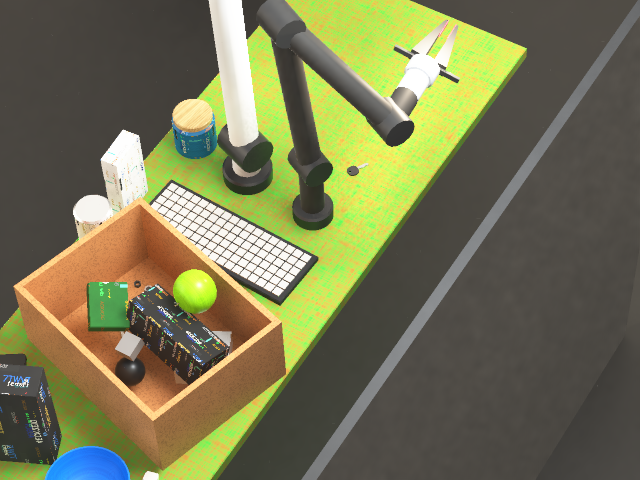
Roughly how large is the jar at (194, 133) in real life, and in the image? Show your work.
Physical span ≈ 12.1 cm
Edges: (191, 99), (197, 158)
Apparent span = √((197 − 191)² + (158 − 99)²) = 59 px
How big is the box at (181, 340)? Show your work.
Physical span ≈ 19.7 cm
Edges: (133, 298), (211, 367)
Apparent span = √((211 − 133)² + (367 − 298)²) = 104 px
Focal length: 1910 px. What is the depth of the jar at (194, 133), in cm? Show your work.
Distance from the camera = focal length × physical span ÷ apparent span = 1910 × 12.1 ÷ 59 = 391.7 cm
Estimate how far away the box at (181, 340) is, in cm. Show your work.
Distance from the camera = focal length × physical span ÷ apparent span = 1910 × 19.7 ÷ 104 = 361.8 cm
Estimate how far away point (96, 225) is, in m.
3.646
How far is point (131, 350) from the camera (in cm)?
348.3
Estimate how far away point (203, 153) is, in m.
3.854
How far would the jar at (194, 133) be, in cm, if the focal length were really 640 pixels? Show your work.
Distance from the camera = focal length × physical span ÷ apparent span = 640 × 12.1 ÷ 59 = 131.3 cm
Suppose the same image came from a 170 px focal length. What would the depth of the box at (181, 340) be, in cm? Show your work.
Distance from the camera = focal length × physical span ÷ apparent span = 170 × 19.7 ÷ 104 = 32.2 cm
